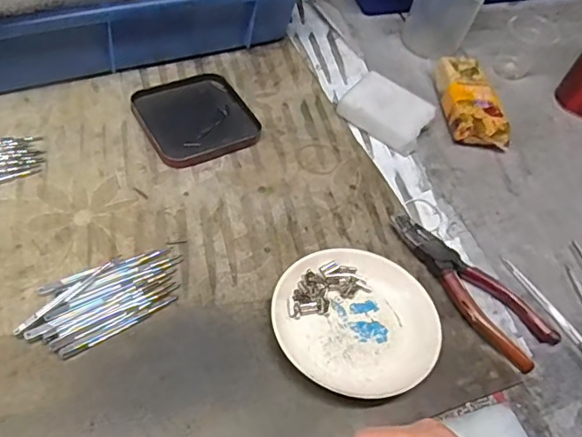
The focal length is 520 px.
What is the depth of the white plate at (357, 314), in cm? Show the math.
Edge pixels: (270, 320), (440, 320)
True size parallel to the image plane ≈ 12.7 cm
Size in the image = 440 − 270 = 170 px
Depth = focal length × true size ÷ size in the image = 520 × 12.7 ÷ 170 = 38.8 cm
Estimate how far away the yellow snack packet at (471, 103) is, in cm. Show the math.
Edge pixels: (456, 55), (487, 147)
True size parallel to the image plane ≈ 9.9 cm
Size in the image = √((487 − 456)² + (147 − 55)²) = 97 px
Depth = focal length × true size ÷ size in the image = 520 × 9.9 ÷ 97 = 53.1 cm
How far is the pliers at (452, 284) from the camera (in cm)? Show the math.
Edge pixels: (404, 213), (543, 343)
True size parallel to the image plane ≈ 15.2 cm
Size in the image = √((543 − 404)² + (343 − 213)²) = 190 px
Depth = focal length × true size ÷ size in the image = 520 × 15.2 ÷ 190 = 41.6 cm
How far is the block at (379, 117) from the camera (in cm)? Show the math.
Edge pixels: (349, 88), (420, 132)
True size parallel to the image plane ≈ 8.3 cm
Size in the image = √((420 − 349)² + (132 − 88)²) = 84 px
Depth = focal length × true size ÷ size in the image = 520 × 8.3 ÷ 84 = 51.4 cm
